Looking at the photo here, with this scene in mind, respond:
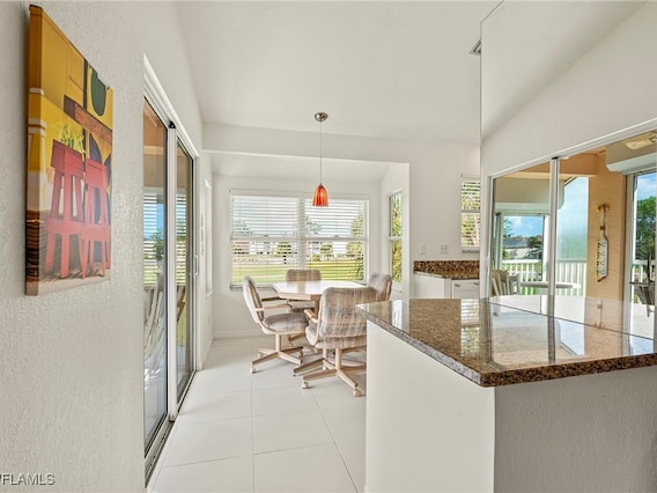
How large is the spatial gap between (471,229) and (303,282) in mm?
2125

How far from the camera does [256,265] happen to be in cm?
479

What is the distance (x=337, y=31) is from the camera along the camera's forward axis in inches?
97.4

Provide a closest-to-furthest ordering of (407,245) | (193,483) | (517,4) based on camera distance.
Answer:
1. (517,4)
2. (193,483)
3. (407,245)

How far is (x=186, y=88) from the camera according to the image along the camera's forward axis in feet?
9.01

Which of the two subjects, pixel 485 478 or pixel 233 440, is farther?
pixel 233 440

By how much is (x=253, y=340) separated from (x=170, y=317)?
6.90 feet

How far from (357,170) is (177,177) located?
8.37 ft

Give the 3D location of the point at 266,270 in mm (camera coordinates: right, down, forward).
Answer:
(-797, 309, 4838)

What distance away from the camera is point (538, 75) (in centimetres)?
141

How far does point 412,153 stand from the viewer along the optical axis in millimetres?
4264

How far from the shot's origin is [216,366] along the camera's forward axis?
360cm

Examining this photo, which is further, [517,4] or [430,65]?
[430,65]

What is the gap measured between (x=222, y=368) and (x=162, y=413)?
1.08 m

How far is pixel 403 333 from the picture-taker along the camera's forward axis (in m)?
1.11

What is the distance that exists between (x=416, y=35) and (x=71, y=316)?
101 inches

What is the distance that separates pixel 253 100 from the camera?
10.9ft

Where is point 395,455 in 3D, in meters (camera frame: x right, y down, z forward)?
(0.25, 0.76, 1.33)

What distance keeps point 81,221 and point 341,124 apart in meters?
3.18

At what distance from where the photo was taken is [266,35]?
2.51 m

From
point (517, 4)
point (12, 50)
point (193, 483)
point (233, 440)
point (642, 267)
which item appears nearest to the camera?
point (12, 50)

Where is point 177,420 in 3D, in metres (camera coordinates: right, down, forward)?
(-1.00, 1.16, 2.50)

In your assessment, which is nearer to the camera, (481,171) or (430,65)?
(481,171)
